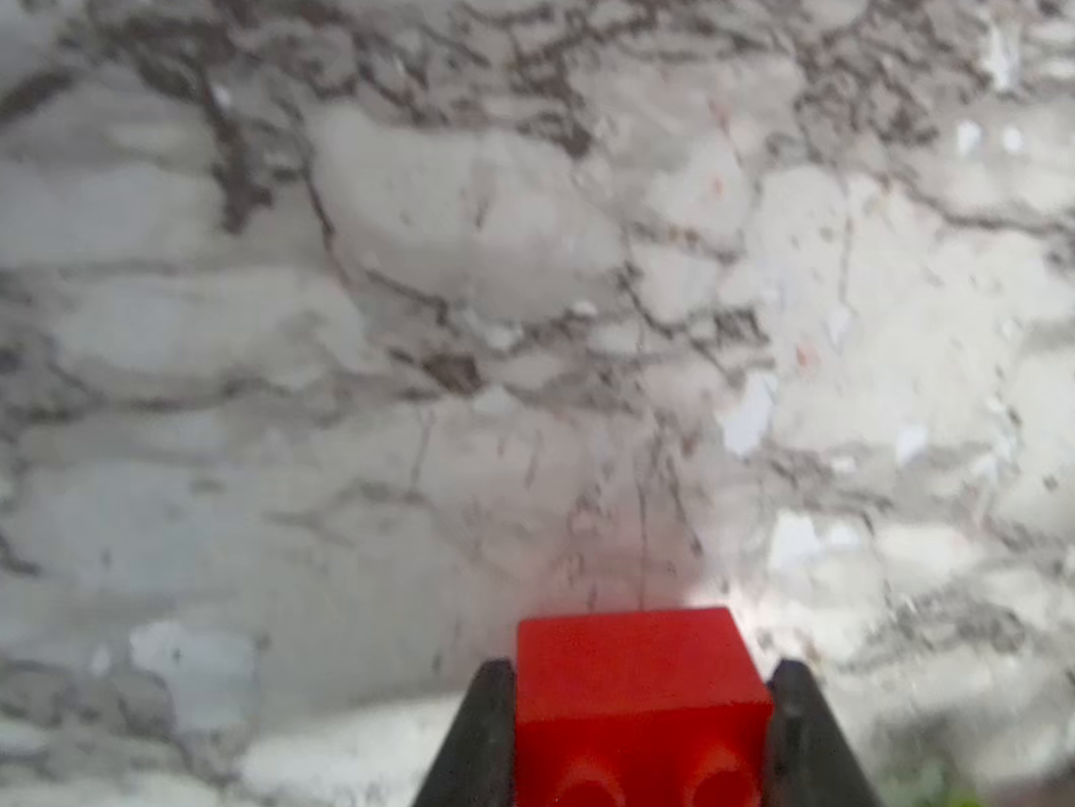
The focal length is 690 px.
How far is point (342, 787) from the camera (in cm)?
9.9
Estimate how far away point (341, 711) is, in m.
0.097
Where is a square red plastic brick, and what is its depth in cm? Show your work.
Position in the image: (642, 695)
Edges: (515, 755), (761, 755)
Apparent span = 761 - 515 = 246 px
Actual span ~ 2.9 cm
Distance = focal length * actual span / apparent span = 690 * 2.9 / 246 = 8.1 cm
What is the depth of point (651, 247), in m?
0.097
